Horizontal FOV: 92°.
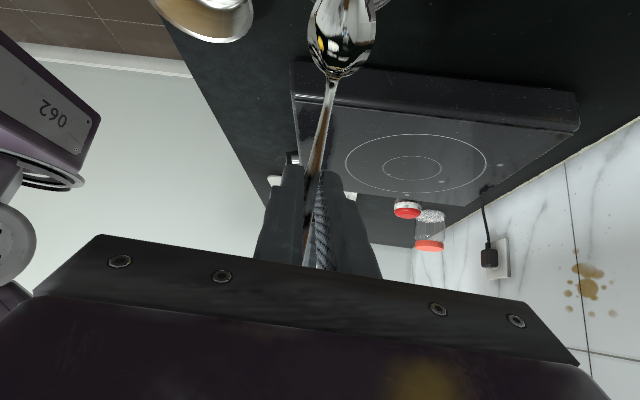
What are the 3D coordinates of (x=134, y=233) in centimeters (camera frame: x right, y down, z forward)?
(-83.7, 15.1, 139.1)

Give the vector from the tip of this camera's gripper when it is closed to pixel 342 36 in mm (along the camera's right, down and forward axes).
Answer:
(20, -92, 3)

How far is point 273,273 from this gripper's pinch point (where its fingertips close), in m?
0.117

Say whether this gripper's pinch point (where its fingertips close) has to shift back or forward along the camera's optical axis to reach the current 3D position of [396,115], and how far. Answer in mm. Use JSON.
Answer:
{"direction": "forward", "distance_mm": 173}

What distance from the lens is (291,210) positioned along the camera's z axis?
124 mm

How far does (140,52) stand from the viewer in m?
1.665

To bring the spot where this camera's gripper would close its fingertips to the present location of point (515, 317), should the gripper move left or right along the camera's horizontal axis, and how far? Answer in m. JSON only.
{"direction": "right", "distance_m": 0.055}

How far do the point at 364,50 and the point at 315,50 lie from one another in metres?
0.029

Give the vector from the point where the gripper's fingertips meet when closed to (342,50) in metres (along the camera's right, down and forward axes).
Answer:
(0.020, -0.083, 0.003)

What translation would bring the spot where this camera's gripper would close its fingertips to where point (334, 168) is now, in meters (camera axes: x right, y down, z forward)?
(0.031, -0.045, 0.335)

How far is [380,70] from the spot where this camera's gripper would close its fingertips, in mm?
245

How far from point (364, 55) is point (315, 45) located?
0.030 meters

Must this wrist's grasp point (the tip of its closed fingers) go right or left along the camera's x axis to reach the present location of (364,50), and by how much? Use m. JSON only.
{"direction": "right", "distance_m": 0.033}

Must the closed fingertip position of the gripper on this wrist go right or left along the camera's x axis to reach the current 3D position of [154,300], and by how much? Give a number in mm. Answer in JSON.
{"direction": "left", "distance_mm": 24}

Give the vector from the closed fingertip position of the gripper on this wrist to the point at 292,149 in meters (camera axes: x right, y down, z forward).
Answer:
(-0.049, -0.093, 0.433)

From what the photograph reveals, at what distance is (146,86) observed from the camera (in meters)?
1.642

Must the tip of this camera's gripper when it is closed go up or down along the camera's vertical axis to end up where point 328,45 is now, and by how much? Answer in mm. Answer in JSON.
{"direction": "up", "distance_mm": 86}

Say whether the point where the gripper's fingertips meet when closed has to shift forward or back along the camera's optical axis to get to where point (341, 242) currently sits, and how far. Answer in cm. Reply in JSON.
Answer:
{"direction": "back", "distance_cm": 7.3}

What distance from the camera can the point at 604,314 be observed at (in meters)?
0.414

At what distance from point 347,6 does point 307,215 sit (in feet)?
0.421
